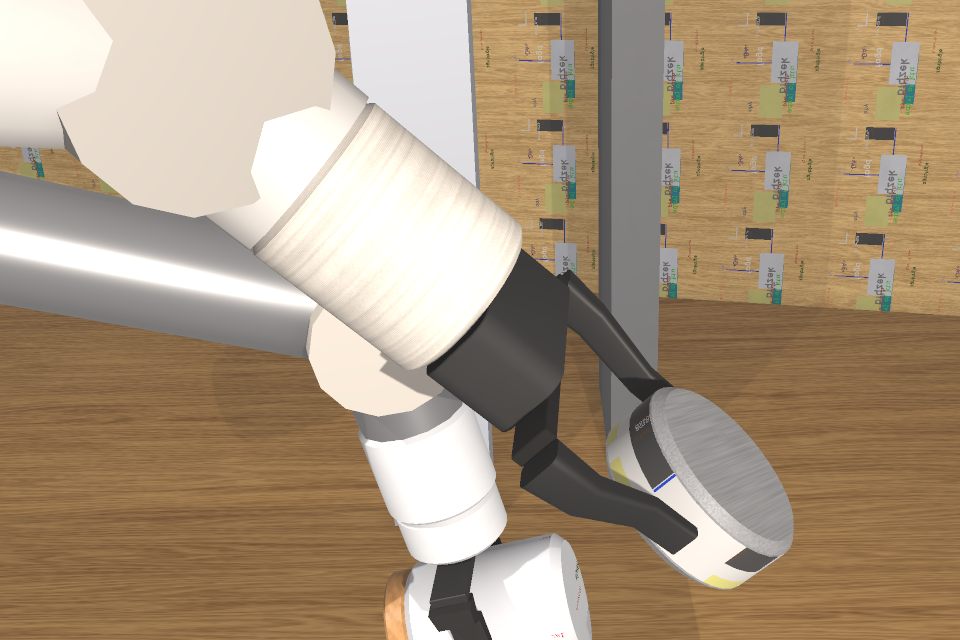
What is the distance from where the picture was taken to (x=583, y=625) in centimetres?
75.0

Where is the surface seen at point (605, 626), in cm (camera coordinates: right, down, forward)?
(22.2, 54.1, 200.7)

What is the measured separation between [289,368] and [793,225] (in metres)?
1.417

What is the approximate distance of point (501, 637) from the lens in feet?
2.357

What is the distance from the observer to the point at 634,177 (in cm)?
215.4

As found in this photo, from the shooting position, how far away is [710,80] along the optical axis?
300.3cm

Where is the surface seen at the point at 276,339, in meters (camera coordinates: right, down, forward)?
(-0.114, 0.011, 0.636)

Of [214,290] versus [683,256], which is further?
[683,256]

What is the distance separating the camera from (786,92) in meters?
2.964

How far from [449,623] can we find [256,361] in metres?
2.426

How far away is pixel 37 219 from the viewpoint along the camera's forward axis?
1.886ft

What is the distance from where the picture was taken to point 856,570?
2.116m

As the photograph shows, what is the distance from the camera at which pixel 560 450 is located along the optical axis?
403mm

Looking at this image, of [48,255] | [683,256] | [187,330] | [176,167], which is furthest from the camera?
[683,256]

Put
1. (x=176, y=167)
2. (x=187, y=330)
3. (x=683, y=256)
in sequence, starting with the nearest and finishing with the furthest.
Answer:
(x=176, y=167)
(x=187, y=330)
(x=683, y=256)

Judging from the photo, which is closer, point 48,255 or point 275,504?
point 48,255

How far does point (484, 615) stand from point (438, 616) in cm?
5.2

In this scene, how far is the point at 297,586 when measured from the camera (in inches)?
84.67

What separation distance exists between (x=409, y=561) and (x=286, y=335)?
1.637 m

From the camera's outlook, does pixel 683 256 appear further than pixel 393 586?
Yes

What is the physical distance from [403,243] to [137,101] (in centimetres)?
10.2

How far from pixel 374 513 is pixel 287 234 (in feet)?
6.590

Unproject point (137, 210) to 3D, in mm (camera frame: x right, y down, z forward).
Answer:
(-183, -58, 606)
